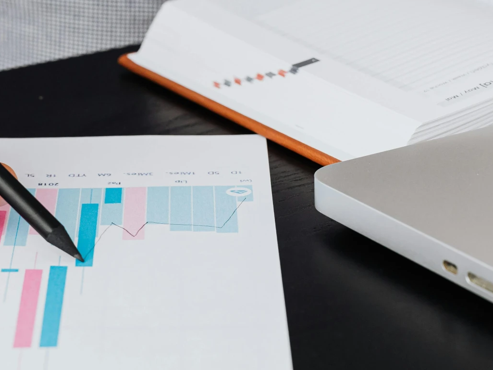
Input: Camera distance of the orange notebook cover near (229, 112), in millimeters? Format: JSON
Output: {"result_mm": 457}
Input: The point at (129, 179) further away than the point at (467, 301)? Format: JSON
Output: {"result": true}
Input: How far back from the lens is the point at (143, 352), in millimeters? Format: JSON
Output: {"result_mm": 337}
Input: Measure the straight-line distance from the point at (129, 179) to the orange notebook cover near (229, 112). Give it in millimeters. Format: JSON
Output: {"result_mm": 58}
Input: Find the distance between the point at (202, 349) and the camera. Give it in millimeters. Format: JSON
Output: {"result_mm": 338}
Input: What's the length of the vector from the point at (467, 301) to the point at (202, 349), in millimeters? Format: JSON
Output: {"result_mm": 74}
